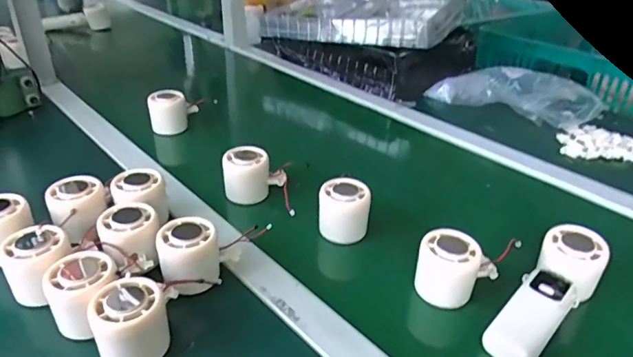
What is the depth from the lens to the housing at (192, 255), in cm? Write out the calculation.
Edge pixels: (189, 216), (189, 295)
True size parallel to the image plane ≈ 7.5 cm
Apparent size = 295 − 216 = 79 px
Focal length ≈ 480 px
Distance from the camera = focal length × true size ÷ apparent size = 480 × 7.5 ÷ 79 = 45.6 cm
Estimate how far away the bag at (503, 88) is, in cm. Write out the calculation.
Edge pixels: (445, 79), (599, 115)
True size parallel to the image plane ≈ 27.9 cm
Apparent size = √((599 − 445)² + (115 − 79)²) = 158 px
Distance from the camera = focal length × true size ÷ apparent size = 480 × 27.9 ÷ 158 = 84.8 cm
